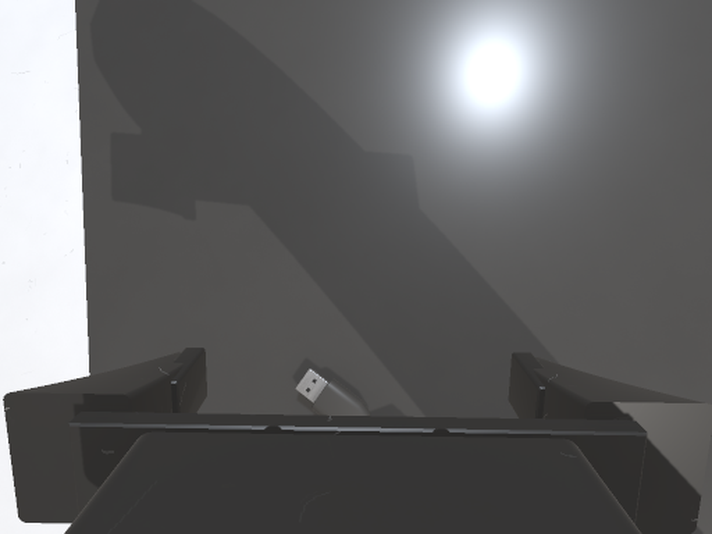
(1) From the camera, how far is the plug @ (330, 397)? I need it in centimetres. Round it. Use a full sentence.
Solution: The z-distance from the camera to the plug @ (330, 397) is 26 cm.
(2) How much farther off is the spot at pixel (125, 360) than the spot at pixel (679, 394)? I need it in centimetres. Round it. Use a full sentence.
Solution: From the camera, the spot at pixel (125, 360) is more distant than the spot at pixel (679, 394) by 5 cm.
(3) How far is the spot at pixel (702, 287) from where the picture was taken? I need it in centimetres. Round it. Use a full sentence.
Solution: The spot at pixel (702, 287) is at a depth of 25 cm.
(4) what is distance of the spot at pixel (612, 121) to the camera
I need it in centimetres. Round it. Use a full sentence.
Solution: From the viewpoint of this photo, the spot at pixel (612, 121) is 27 cm away.
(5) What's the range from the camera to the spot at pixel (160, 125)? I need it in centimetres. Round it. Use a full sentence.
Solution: The camera is separated from the spot at pixel (160, 125) by 32 cm.
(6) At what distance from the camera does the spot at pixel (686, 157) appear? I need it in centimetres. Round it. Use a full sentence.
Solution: The camera's distance to the spot at pixel (686, 157) comes out to 26 cm.
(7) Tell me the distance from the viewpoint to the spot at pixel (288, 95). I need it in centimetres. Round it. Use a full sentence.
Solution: The spot at pixel (288, 95) has a depth from the camera of 31 cm.
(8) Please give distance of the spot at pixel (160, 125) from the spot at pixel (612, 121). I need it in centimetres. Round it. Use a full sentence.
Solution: The 3D distance between the spot at pixel (160, 125) and the spot at pixel (612, 121) comes to 25 cm.
